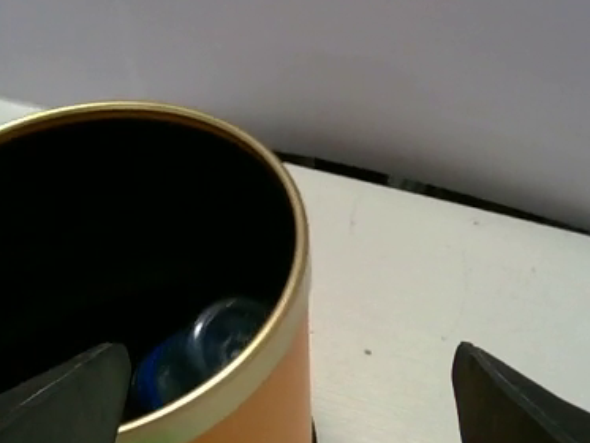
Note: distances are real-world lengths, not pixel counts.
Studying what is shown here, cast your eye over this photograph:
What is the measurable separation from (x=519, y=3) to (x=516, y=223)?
22.8cm

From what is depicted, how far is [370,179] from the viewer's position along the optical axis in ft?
2.434

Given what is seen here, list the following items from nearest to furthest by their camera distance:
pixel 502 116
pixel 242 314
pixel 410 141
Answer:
1. pixel 242 314
2. pixel 502 116
3. pixel 410 141

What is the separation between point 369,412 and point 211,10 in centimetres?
43.5

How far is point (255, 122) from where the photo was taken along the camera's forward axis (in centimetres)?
74.9

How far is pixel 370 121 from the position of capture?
0.689m

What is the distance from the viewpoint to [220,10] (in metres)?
0.664

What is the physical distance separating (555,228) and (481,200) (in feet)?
0.284

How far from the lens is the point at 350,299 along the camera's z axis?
1.966ft

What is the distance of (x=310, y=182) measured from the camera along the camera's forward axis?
71.5 centimetres

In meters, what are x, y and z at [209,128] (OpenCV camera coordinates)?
(-0.049, -0.053, 0.370)

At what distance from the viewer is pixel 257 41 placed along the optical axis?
0.675 m

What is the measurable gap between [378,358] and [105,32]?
18.81 inches

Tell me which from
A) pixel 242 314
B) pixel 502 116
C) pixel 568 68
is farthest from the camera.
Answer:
pixel 502 116

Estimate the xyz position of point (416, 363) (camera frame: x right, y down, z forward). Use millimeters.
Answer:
(110, 128, 548)

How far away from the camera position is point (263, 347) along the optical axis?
0.869ft

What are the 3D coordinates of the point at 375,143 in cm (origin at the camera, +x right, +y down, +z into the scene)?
(9.1, -8.6, 70.6)

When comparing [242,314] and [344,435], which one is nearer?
[242,314]

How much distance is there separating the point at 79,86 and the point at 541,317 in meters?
0.605

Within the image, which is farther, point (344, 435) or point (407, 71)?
point (407, 71)

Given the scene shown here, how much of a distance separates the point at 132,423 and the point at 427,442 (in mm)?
328

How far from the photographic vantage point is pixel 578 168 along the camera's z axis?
0.621m
